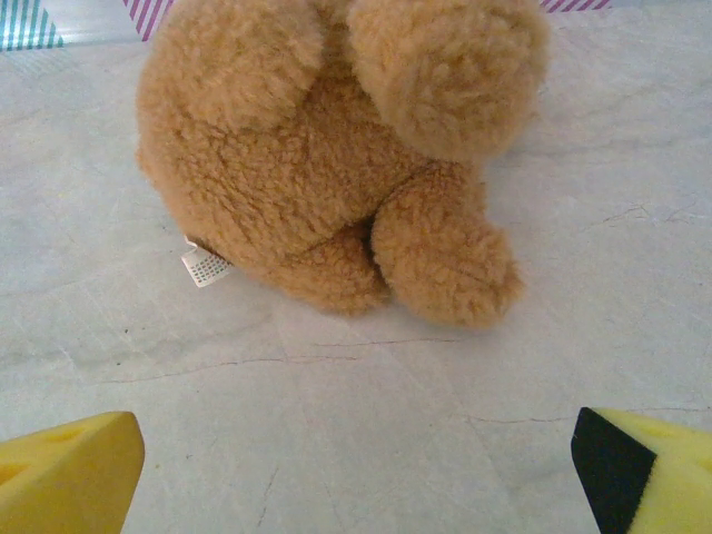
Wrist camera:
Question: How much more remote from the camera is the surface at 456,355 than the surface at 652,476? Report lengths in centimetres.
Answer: Approx. 10.7 cm.

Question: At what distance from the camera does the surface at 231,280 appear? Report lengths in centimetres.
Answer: Approx. 21.8 cm.

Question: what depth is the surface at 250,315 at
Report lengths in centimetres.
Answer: Approx. 20.3 cm.

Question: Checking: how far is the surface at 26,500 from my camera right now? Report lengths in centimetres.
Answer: Approx. 6.3 cm.

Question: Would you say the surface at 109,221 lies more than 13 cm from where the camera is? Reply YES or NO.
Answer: YES.

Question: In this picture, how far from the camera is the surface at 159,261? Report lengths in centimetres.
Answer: Approx. 23.3 cm.

